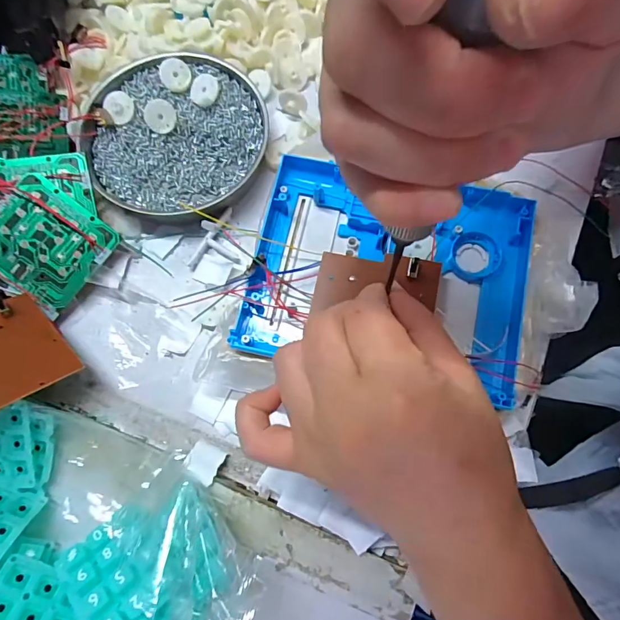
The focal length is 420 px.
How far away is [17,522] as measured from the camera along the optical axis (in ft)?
0.728

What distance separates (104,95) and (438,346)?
30.8 centimetres

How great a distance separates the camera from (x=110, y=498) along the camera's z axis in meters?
0.241

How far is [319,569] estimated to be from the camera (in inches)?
9.13

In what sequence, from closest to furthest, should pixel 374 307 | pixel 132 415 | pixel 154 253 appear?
pixel 374 307 → pixel 132 415 → pixel 154 253

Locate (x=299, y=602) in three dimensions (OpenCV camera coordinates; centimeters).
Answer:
(-0.6, 16.4, 22.6)

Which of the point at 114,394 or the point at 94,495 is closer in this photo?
the point at 94,495

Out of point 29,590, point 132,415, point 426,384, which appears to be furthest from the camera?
point 132,415

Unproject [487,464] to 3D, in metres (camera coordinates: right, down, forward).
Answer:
(0.068, 0.059, 0.158)

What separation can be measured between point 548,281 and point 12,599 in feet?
1.114

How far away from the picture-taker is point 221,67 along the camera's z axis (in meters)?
0.326

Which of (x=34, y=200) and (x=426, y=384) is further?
(x=34, y=200)

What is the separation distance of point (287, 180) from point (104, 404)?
0.635 feet

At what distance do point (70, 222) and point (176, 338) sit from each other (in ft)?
0.345

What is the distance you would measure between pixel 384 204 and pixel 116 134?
11.09 inches

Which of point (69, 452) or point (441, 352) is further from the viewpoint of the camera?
point (69, 452)

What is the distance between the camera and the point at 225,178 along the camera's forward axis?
320mm

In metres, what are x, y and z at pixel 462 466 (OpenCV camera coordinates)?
(0.056, 0.058, 0.152)

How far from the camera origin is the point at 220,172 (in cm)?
32.1

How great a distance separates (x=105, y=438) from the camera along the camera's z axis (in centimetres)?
26.1

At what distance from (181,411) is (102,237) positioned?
131 millimetres

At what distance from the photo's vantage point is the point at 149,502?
0.794 feet

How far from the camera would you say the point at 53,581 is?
0.217 m
